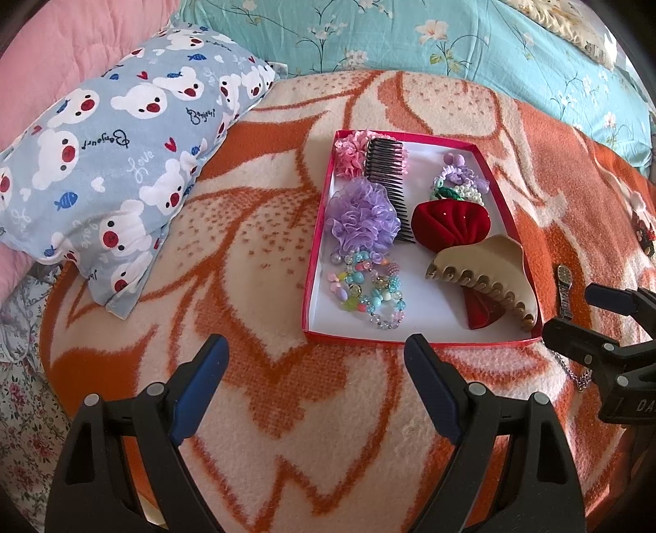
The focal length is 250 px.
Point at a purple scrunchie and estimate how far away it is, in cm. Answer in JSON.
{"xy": [361, 217], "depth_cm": 22.2}
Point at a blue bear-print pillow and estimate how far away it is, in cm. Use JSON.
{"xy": [194, 91], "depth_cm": 26.4}
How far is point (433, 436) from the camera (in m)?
0.140
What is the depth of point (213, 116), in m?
0.305
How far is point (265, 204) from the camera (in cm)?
29.4
